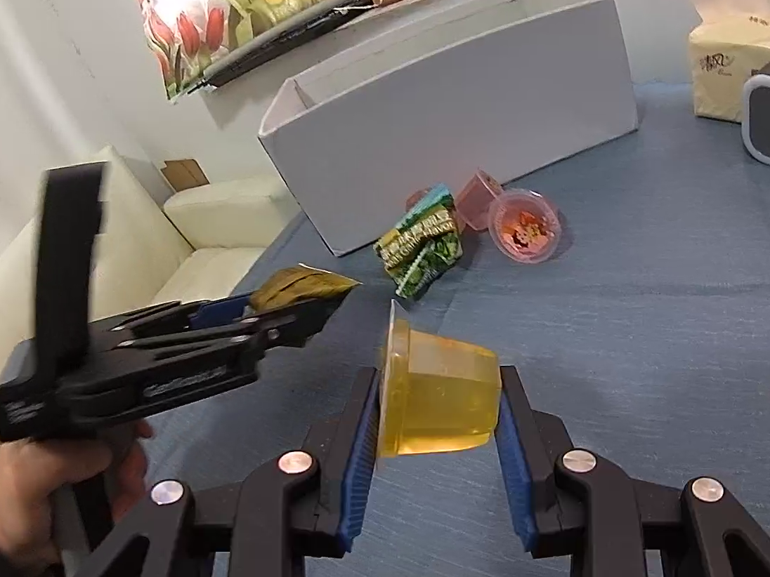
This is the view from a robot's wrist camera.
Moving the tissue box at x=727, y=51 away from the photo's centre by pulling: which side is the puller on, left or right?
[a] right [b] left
a

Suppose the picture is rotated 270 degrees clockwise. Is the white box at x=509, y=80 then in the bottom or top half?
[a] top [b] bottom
a

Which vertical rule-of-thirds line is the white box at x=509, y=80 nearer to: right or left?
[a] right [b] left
a

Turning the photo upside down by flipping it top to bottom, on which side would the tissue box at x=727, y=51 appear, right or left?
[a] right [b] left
a

